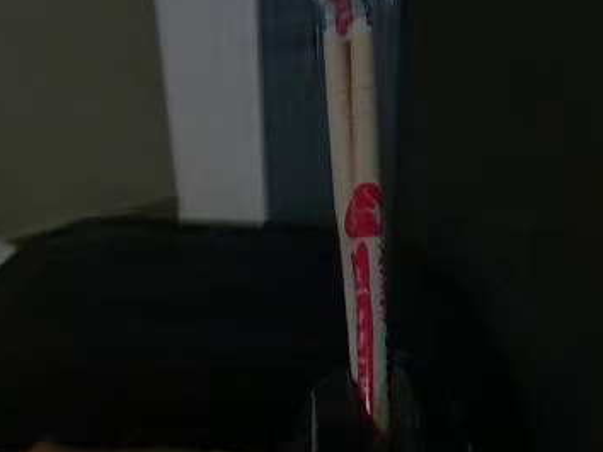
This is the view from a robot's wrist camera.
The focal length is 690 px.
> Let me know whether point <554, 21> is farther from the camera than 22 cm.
yes
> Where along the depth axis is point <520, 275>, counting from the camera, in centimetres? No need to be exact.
Looks like 46 cm.
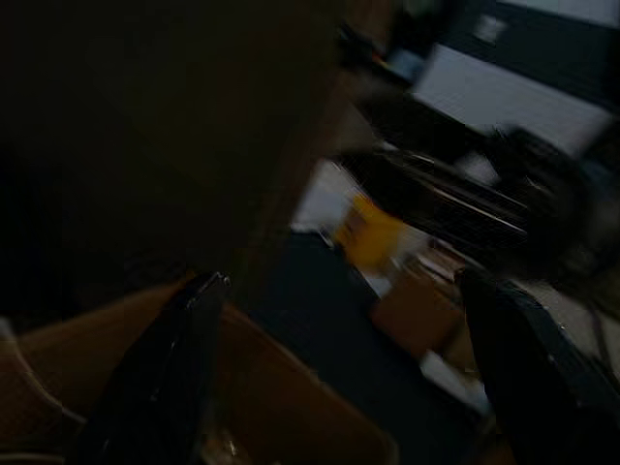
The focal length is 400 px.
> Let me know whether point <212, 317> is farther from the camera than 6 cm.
yes
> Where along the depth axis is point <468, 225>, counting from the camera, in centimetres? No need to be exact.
Looks like 13 cm.
